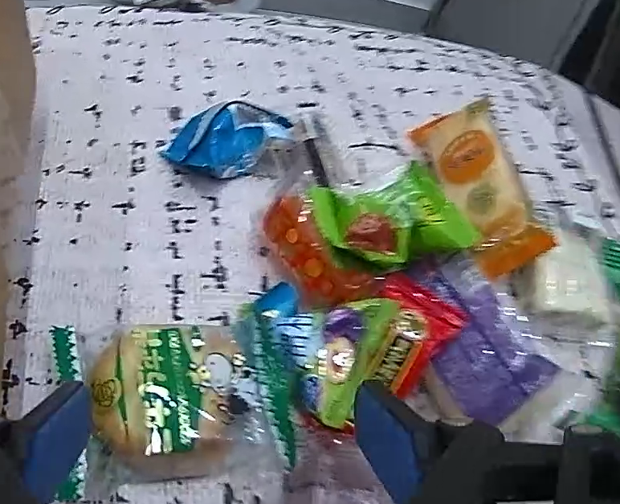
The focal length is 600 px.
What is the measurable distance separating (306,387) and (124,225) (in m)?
0.108

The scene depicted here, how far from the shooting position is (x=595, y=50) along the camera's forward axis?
1.803 feet

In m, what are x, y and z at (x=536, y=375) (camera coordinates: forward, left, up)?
(0.215, -0.088, -0.047)

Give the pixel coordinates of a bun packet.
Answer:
(162, 396)

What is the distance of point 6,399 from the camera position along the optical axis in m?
0.187

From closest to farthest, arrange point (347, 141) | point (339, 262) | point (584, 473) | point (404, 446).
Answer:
point (584, 473)
point (404, 446)
point (339, 262)
point (347, 141)

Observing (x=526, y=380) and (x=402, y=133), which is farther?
(x=402, y=133)

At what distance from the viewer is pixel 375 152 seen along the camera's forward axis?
30.5 cm

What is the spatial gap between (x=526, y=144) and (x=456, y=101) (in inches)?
2.03

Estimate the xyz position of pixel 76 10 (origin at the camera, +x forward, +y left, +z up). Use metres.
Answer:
(0.339, 0.145, 0.155)

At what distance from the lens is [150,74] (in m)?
0.309

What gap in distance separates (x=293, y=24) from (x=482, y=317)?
0.805ft

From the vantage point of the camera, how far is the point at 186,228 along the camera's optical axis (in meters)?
0.255

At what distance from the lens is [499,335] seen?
0.222 meters

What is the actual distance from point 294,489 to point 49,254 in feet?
0.444

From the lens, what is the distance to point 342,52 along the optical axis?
1.220ft

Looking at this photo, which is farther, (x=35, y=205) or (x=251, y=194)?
(x=251, y=194)

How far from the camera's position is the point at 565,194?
0.336 metres
